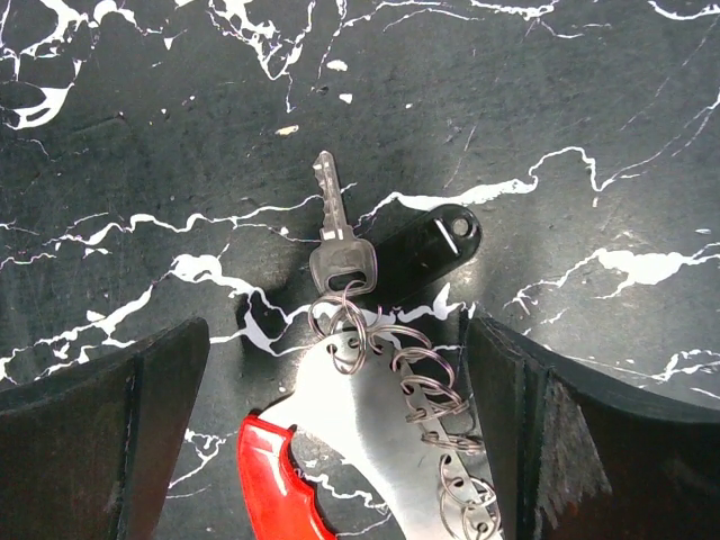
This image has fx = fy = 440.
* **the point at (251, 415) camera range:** 17cm
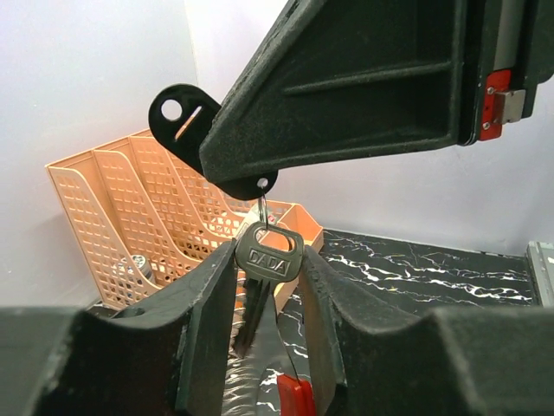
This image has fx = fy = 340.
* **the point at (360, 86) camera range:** 10cm
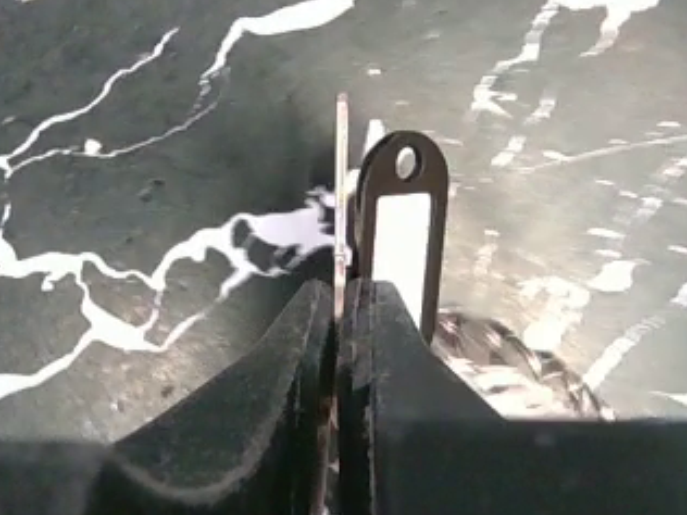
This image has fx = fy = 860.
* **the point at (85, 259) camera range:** 20cm
